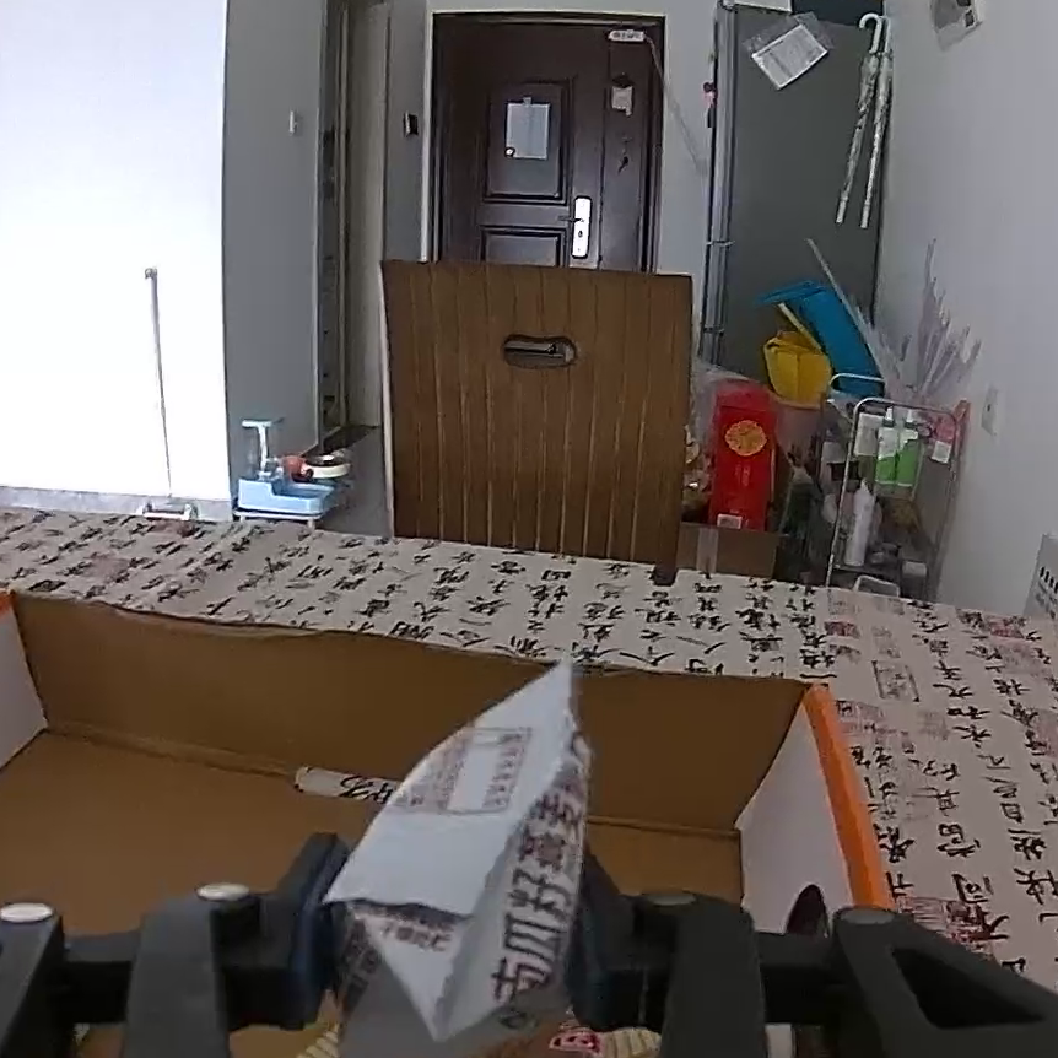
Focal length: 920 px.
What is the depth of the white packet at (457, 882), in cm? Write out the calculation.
Physical span ≈ 2.9 cm
Opposite edges: (339, 874), (578, 892)
Apparent span = √((578 - 339)² + (892 - 874)²) = 240 px
Depth = focal length × physical span / apparent span = 920 × 2.9 / 240 = 11.1 cm
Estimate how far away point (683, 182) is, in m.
4.032
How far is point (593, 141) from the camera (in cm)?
406.0
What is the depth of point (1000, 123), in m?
1.382
